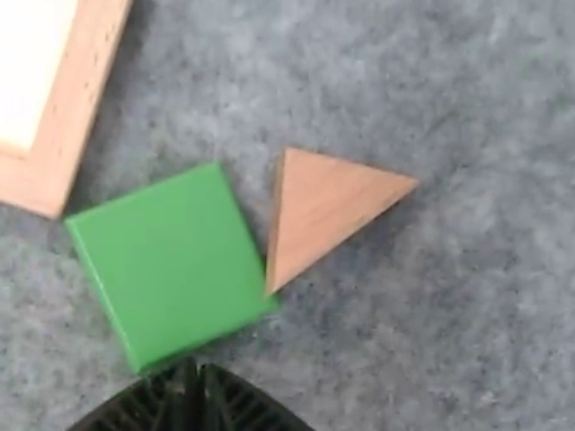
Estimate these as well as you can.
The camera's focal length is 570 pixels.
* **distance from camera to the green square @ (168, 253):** 12.0 centimetres
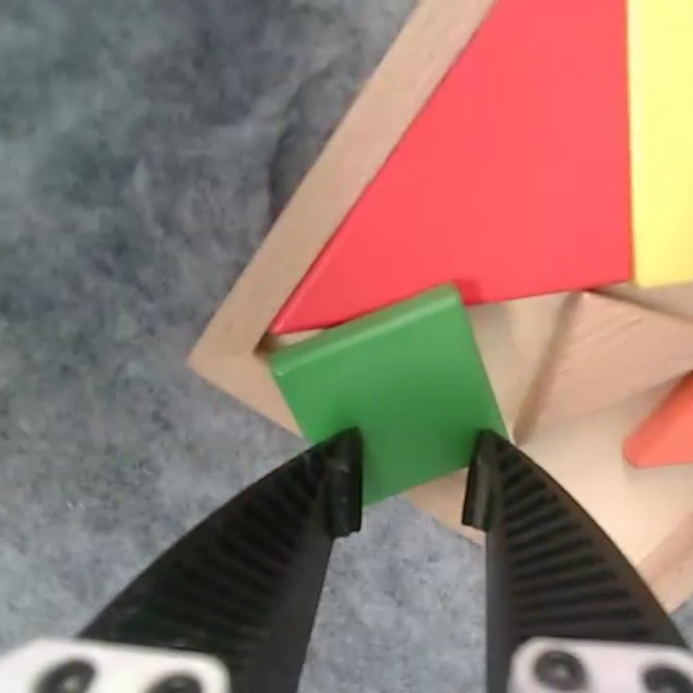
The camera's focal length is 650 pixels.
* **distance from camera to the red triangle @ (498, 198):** 11.8 centimetres
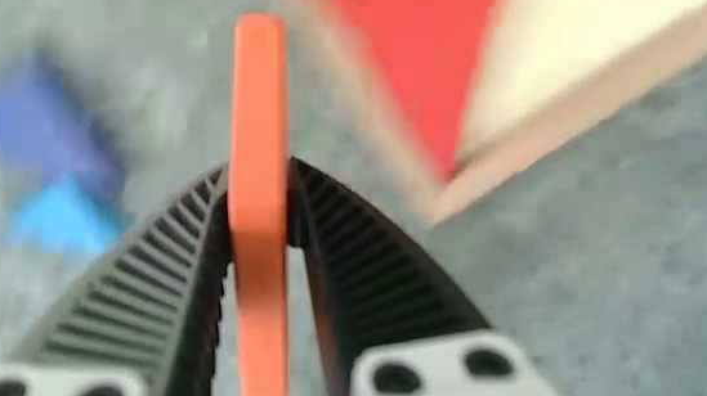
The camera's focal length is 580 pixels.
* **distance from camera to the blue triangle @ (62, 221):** 18.7 centimetres
